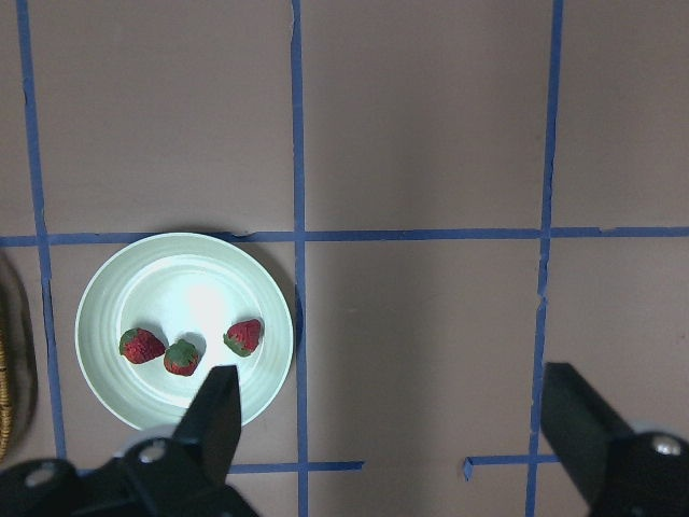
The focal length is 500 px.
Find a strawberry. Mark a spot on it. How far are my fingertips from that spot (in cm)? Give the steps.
Where the fingertips would meet: pixel (389, 378), depth ≈ 15.9 cm
Strawberry: pixel (140, 345), depth ≈ 46.0 cm
Forward = object depth − fingertip depth = 46.0 − 15.9 = 30.1 cm
Right of the fingertips ≈ -20.6 cm
Down from the fingertips ≈ 4.3 cm
Straight-line distance = √(forward² + right² + down²) = √(30.1² + (-20.6)² + 4.3²) = 36.7 cm
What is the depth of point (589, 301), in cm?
50.1
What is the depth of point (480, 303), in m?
0.494
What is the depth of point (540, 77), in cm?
46.7
